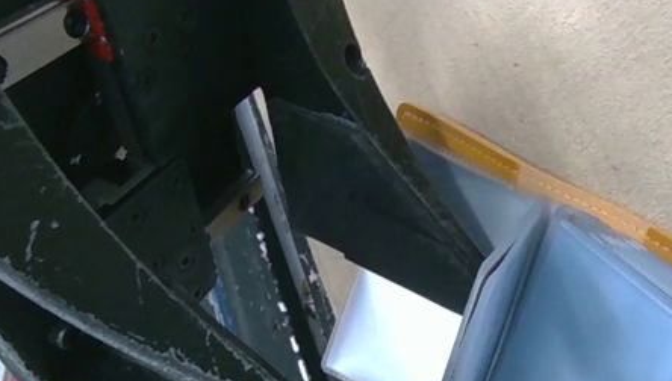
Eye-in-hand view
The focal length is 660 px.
Query: Which one is closer up, the spot at (90, 215) or the spot at (568, 251)?
Result: the spot at (90, 215)
Query: Which one is closer up, the spot at (286, 251) or the spot at (194, 233)?
Result: the spot at (194, 233)
Query: Which one is closer up, the spot at (597, 360) or the spot at (12, 150)?
Result: the spot at (12, 150)
Query: Distance of the spot at (194, 233) relative to the spot at (274, 17)?
Result: 61 millimeters
Query: Now find how far the spot at (568, 251) is from the spot at (286, 251).
Result: 195 millimeters
Query: Work out how far the spot at (274, 17) is from the camera's viewpoint.
Result: 168 millimeters
